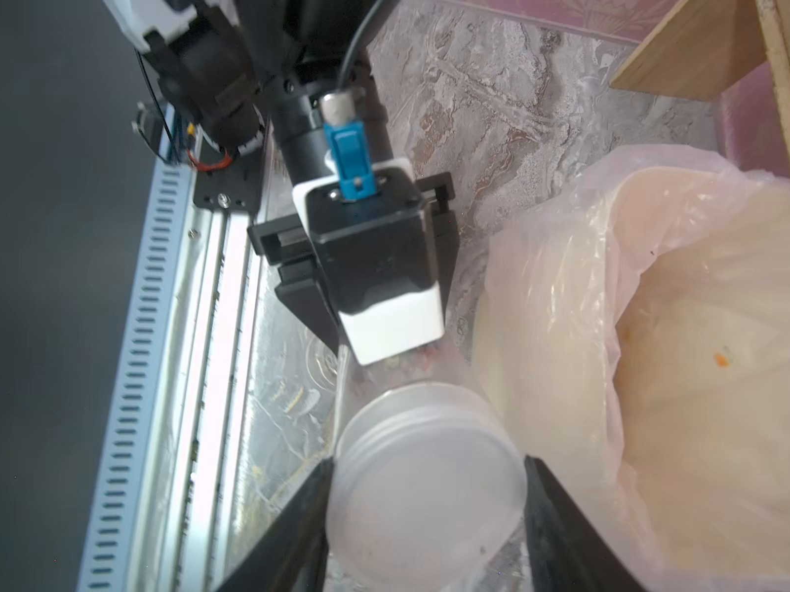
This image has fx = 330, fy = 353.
Measure how far the liner located at x=556, y=286 is from the gripper's fingertips. Measure in centimetres.

13.5 centimetres

Give the vertical distance between the gripper's pointing direction and the lid located at x=422, y=450 in the hand-mounted camera view. Measure in centimetres.

Up 2.0 centimetres

How far laterally do the gripper fingers have to travel to be aligned with the lid located at x=422, y=450 (centimetres)?

Left 0.1 centimetres

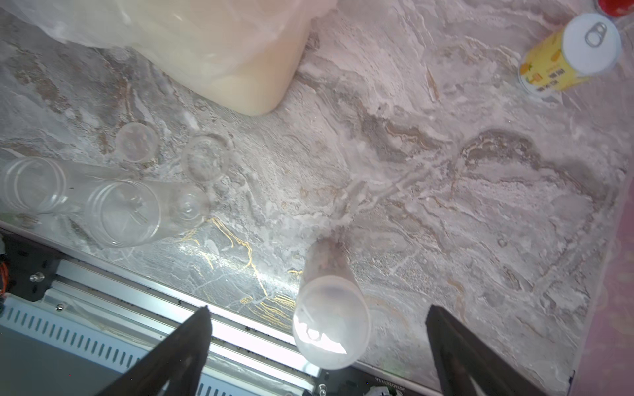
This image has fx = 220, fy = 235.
Measure how far the tall jar located at x=329, y=309 is from the gripper's fingertips. Measure in centimetres.

6.1 centimetres

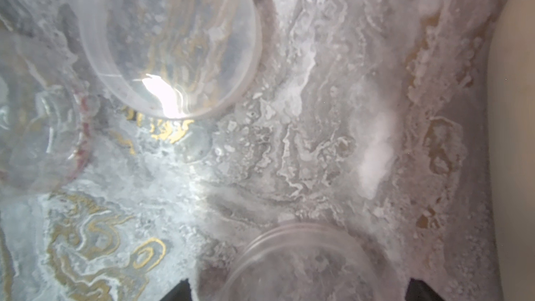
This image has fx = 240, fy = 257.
Measure how far the empty jar located at x=15, y=121 is from the gripper's fingertips. Measure in centimetres.

12.3 centimetres

